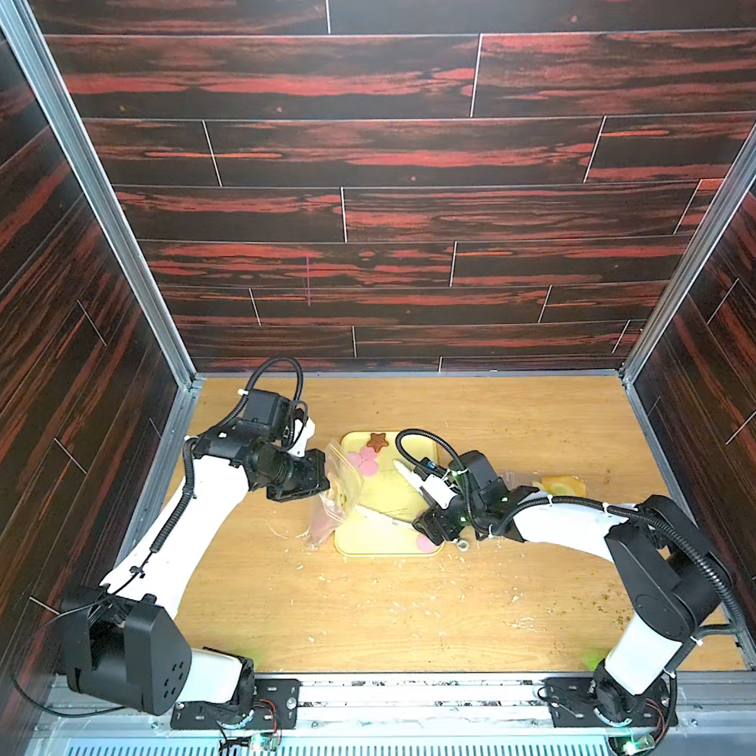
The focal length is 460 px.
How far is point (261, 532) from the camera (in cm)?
94.2
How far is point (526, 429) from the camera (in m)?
1.106
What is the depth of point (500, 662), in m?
0.799
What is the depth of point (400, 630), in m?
0.836
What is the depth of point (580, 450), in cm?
106.5
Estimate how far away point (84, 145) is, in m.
0.795
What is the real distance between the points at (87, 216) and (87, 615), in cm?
78.3
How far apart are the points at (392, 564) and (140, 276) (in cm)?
80.2
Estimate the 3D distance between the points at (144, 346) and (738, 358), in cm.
123.7
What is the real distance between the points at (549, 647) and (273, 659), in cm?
48.4
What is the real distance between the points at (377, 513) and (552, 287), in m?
0.629
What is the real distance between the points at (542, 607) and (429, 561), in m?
0.221
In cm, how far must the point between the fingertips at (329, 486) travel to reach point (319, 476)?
11.0
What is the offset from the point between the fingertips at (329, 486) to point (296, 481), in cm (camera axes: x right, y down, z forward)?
-3.7, -2.3, -10.8
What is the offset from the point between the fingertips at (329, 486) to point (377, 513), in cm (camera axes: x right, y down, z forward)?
8.1, 7.2, 12.5
